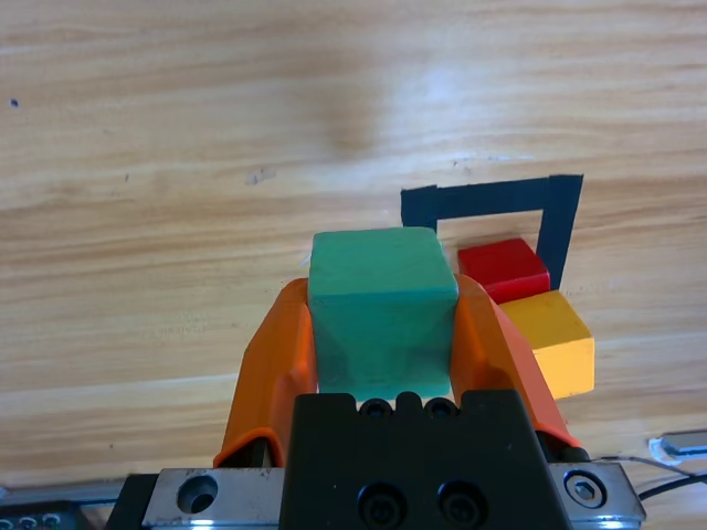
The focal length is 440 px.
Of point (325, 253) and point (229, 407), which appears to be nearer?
point (325, 253)

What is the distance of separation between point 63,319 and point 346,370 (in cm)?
24.1

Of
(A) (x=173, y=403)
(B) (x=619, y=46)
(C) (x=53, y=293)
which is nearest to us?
(B) (x=619, y=46)

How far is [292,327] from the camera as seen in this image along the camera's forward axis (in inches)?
4.41

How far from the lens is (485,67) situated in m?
0.21

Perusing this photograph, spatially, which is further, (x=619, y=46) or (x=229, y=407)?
(x=229, y=407)

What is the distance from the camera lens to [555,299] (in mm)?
224

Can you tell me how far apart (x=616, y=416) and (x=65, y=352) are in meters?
0.43

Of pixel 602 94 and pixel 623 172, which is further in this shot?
pixel 623 172

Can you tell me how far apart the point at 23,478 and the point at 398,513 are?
0.45m

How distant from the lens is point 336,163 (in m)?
0.23

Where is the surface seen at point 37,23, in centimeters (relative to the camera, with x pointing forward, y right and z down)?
(19.4, -14.2, -11.0)

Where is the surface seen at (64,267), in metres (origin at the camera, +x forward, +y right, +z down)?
(0.261, -0.175, 0.000)

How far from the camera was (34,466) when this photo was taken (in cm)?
36.1

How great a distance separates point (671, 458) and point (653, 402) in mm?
64

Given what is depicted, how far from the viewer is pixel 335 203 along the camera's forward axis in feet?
0.81

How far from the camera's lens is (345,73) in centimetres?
21.0

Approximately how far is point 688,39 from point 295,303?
0.23 m

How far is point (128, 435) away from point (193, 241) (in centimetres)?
19.6

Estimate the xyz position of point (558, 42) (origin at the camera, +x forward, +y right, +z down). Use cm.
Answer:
(20.6, 9.8, -10.8)

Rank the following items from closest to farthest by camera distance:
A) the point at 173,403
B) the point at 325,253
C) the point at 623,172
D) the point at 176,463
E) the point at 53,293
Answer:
the point at 325,253
the point at 623,172
the point at 53,293
the point at 173,403
the point at 176,463

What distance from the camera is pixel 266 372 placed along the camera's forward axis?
99 mm

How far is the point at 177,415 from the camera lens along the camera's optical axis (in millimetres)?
335
